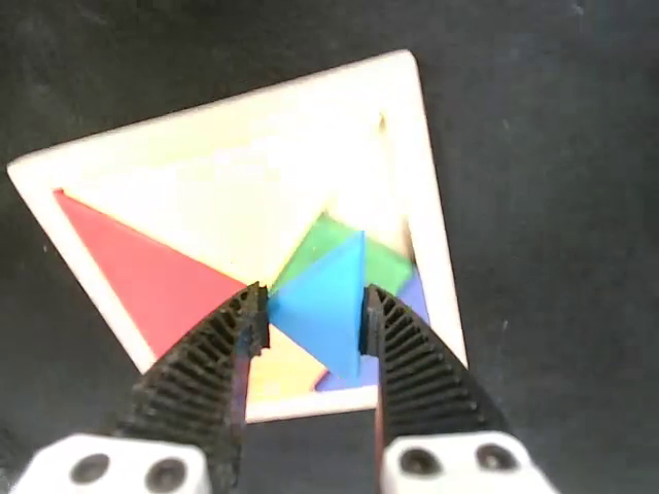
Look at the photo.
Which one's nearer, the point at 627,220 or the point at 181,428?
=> point at 181,428
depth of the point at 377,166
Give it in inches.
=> 5.2
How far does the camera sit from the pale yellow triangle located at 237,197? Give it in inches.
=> 5.5
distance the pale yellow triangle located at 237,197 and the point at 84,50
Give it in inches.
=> 2.1
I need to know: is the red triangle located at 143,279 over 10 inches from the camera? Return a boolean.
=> false
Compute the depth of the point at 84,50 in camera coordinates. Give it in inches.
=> 4.7
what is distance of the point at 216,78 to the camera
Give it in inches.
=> 4.8
